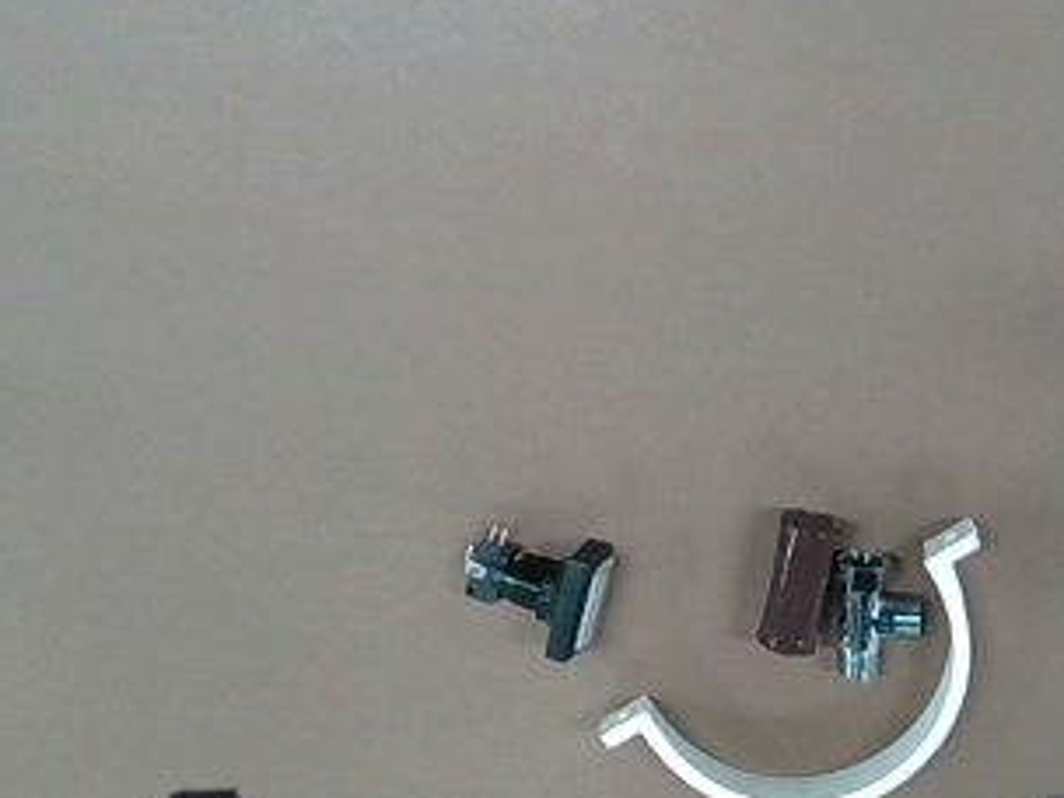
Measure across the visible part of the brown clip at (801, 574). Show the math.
Actual span ~ 6.5 cm
Opposite edges: (782, 651), (817, 512)
Span in the image = sqrt((817 - 782)**2 + (651 - 512)**2) = 143 px
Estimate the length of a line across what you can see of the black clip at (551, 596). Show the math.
Actual span ~ 6.5 cm
Opposite edges: (466, 584), (604, 604)
Span in the image = sqrt((604 - 466)**2 + (604 - 584)**2) = 139 px
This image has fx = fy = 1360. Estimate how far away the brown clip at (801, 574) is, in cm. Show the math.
Distance from the camera = focal length * actual span / span in the image = 1360 * 6.5 / 143 = 61.8 cm
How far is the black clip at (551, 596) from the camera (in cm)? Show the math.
Distance from the camera = focal length * actual span / span in the image = 1360 * 6.5 / 139 = 63.6 cm
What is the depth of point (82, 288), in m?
0.624
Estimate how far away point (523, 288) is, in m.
0.614
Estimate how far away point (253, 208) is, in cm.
61.3
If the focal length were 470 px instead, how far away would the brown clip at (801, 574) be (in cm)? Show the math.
Distance from the camera = focal length * actual span / span in the image = 470 * 6.5 / 143 = 21.4 cm
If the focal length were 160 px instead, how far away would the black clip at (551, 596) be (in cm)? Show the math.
Distance from the camera = focal length * actual span / span in the image = 160 * 6.5 / 139 = 7.5 cm
